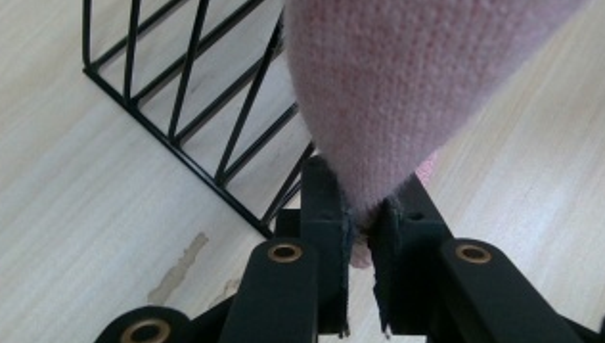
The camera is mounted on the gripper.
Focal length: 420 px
Q1. Guess how far the rack seen at (x=198, y=94) is from the lens. (in cm) No need to be exact. Digits only.
A1. 23

Q2. Give me the range from the camera to the fabric seen at (x=389, y=54). (in cm) No need to be exact. Digits only.
A2. 6

Q3. Give the range difference of the point at (x=123, y=273) relative to the point at (x=328, y=322). (in cm) No need to be exact. Digits only.
A3. 12

Q4. Guess how far the point at (x=198, y=22) is from the lens. (in cm) No need to be exact. Digits only.
A4. 16

Q5. Which of these two is further from the camera: the point at (x=6, y=313), the point at (x=221, y=0)?
A5. point at (x=221, y=0)

Q6. From where this photo was taken, how far away is the point at (x=50, y=322)? (in cm) No need to be exact. Digits only.
A6. 19

Q7. How far does the camera sit from the point at (x=146, y=192)? (in cm) No need to be exact. Digits only.
A7. 21

Q8. The point at (x=123, y=273) to the fabric seen at (x=389, y=54), how far? (in cm) No need to be exact. Digits only.
A8. 18

